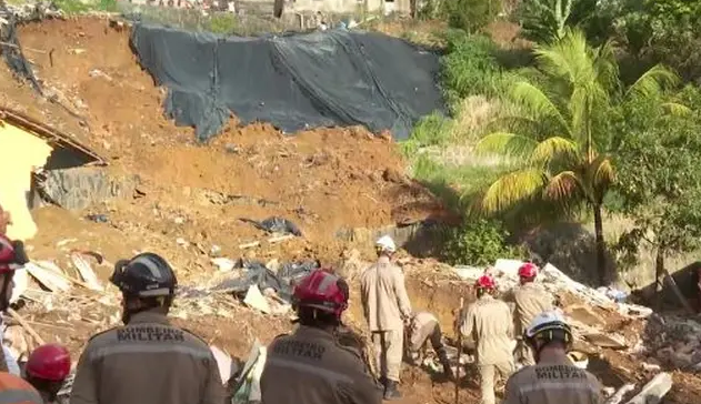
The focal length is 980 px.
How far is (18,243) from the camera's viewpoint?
4.35 m

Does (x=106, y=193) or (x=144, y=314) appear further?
(x=106, y=193)

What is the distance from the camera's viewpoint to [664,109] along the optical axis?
1692 cm

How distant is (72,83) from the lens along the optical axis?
2467 cm

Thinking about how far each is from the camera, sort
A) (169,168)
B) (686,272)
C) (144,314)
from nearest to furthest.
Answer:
(144,314)
(686,272)
(169,168)

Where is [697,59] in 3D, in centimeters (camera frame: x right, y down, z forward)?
(820, -338, 2328)

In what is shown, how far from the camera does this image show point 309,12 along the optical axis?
131ft

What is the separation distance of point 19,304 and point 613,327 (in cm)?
850

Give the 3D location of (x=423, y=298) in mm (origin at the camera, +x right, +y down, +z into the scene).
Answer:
(1177, 1544, 15717)

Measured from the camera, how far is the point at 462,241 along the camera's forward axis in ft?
58.2

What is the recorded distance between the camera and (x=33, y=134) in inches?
652

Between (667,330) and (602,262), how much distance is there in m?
3.10

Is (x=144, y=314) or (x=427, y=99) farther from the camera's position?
(x=427, y=99)

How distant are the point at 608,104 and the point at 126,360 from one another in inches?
546

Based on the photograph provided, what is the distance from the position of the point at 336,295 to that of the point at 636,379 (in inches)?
345

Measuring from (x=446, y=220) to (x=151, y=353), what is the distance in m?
16.5

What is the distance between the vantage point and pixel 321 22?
125ft

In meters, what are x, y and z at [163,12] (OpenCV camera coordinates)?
(-6.52, -6.62, 34.09)

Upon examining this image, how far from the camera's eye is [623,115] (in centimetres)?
1663

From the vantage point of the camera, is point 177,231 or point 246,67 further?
point 246,67

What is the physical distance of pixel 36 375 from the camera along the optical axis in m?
4.53

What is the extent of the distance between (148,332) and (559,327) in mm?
1860

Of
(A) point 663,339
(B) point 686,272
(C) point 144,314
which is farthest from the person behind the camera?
(B) point 686,272
